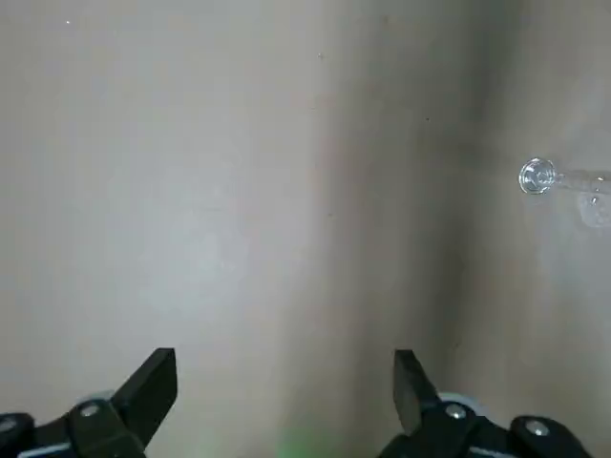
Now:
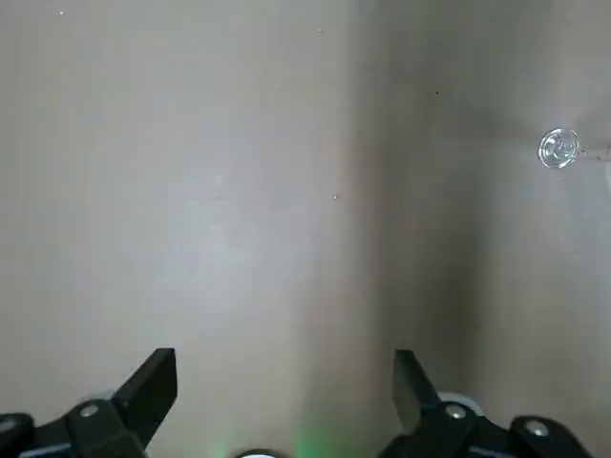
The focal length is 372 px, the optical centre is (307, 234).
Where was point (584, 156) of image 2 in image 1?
[559, 184]
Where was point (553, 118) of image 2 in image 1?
[532, 148]
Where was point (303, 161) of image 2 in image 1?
[296, 175]
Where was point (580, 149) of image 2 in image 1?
[556, 177]
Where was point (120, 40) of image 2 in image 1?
[123, 47]
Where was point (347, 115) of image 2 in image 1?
[342, 134]
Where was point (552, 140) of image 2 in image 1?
[531, 168]
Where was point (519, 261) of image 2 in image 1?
[498, 281]
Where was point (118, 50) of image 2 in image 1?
[121, 56]
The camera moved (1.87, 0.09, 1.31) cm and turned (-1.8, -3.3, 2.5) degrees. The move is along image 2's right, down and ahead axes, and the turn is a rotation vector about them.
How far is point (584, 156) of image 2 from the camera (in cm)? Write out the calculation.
Same point in image 1: (559, 184)
Lens distortion: small
Without the rotation = (559, 184) rotated by (1.8, 3.3, -2.5) degrees = (590, 158)
Parallax in x = 590 - 584 = 6 px, too small to triangulate
Estimated depth ≈ 56.9 cm
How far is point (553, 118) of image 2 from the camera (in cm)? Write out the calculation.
Same point in image 1: (532, 148)
Lens distortion: small
Without the rotation = (532, 148) rotated by (1.8, 3.3, -2.5) degrees = (560, 121)
Parallax in x = 560 - 553 = 7 px, too small to triangulate
Estimated depth ≈ 55.4 cm
